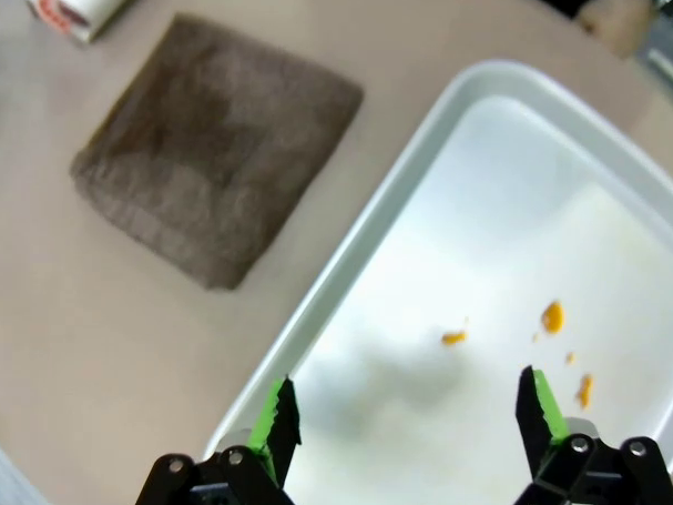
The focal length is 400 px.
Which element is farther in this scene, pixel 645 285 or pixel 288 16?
pixel 288 16

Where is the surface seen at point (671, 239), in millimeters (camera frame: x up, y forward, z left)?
(13, 230, -252)

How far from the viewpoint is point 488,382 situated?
0.740 ft

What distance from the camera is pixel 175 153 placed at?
0.243 meters

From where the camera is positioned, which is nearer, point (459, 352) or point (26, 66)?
point (459, 352)

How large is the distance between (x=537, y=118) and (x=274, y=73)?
0.597ft

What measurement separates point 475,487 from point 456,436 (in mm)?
40

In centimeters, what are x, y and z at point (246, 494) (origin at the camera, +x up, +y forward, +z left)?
(-5.1, 7.4, 1.9)

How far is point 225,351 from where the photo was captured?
237 millimetres

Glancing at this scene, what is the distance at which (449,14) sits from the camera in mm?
263

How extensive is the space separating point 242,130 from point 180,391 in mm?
172

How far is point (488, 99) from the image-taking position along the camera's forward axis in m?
0.249

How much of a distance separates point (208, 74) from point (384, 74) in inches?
4.75

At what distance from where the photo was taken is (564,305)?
229mm

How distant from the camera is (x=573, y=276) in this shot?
0.231 metres

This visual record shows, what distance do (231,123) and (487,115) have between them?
0.169 meters

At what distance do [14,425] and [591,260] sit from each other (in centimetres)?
46.0

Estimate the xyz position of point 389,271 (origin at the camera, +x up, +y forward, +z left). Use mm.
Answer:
(-11, 238, -32)

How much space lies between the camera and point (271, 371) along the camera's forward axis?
0.215 m

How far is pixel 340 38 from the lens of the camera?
263 millimetres
